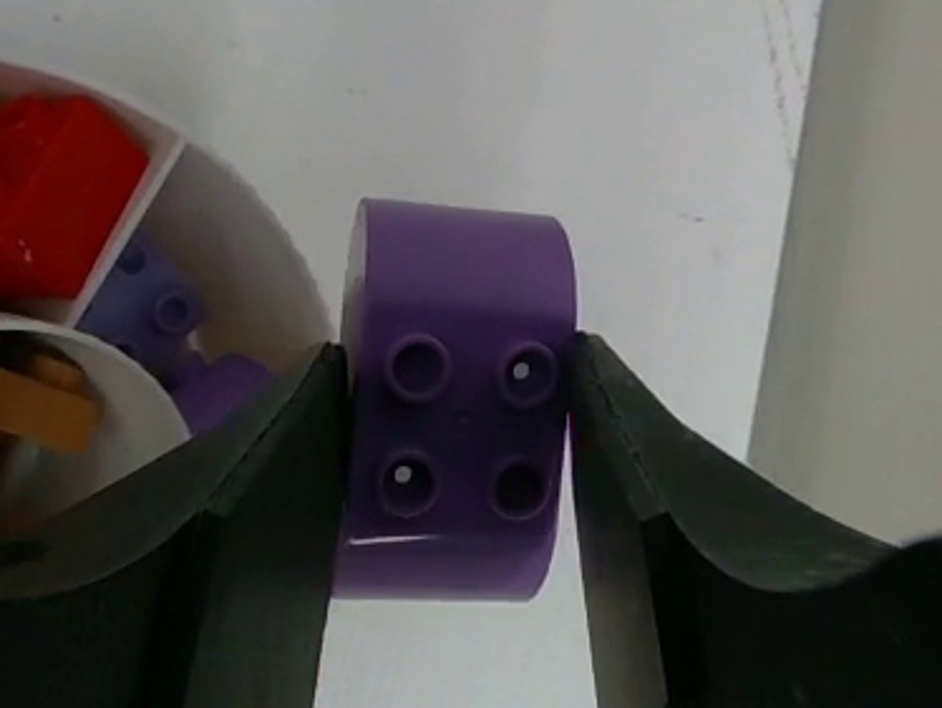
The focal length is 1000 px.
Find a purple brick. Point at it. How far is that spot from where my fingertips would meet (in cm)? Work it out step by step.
Where the fingertips would meet: at (458, 365), depth ≈ 14.9 cm
Purple brick: at (459, 291), depth ≈ 14.4 cm
Ahead = object depth − fingertip depth = 14.4 − 14.9 = -0.5 cm
Right of the fingertips ≈ 0.0 cm
Down from the fingertips ≈ -1.1 cm
Straight-line distance = √(ahead² + right² + down²) = √((-0.5)² + 0.0² + (-1.1)²) = 1.2 cm
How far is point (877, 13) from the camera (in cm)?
50.9
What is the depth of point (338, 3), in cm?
31.5
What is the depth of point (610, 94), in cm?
39.4
